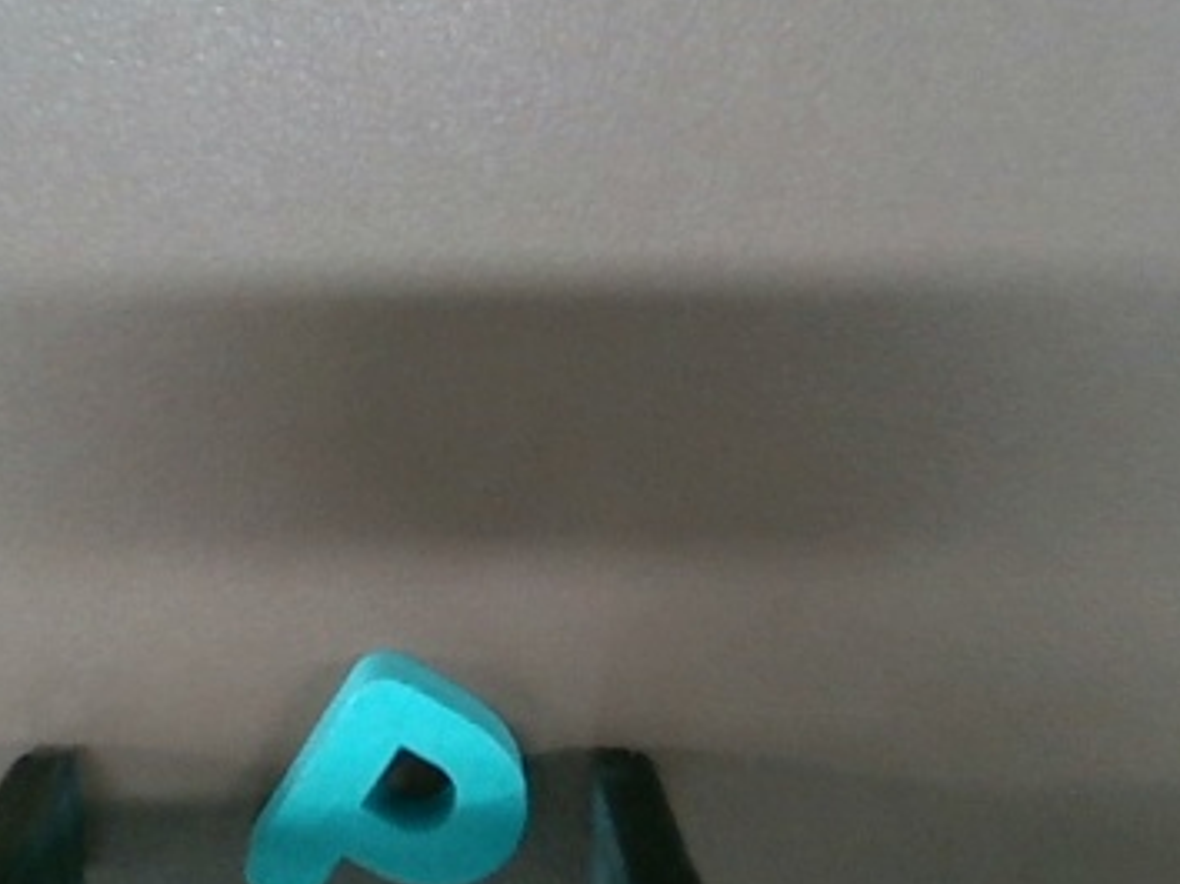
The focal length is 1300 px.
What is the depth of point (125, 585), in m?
0.149
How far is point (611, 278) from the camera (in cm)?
14.3
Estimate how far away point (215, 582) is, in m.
0.149
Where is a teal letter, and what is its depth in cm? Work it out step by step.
Position in the image: (331, 812)
Edge pixels: (301, 756), (491, 873)
Apparent span = √((491 − 301)² + (873 − 756)²) = 223 px
Physical span ≈ 2.5 cm
Distance from the camera = focal length × physical span ÷ apparent span = 1300 × 2.5 ÷ 223 = 14.6 cm
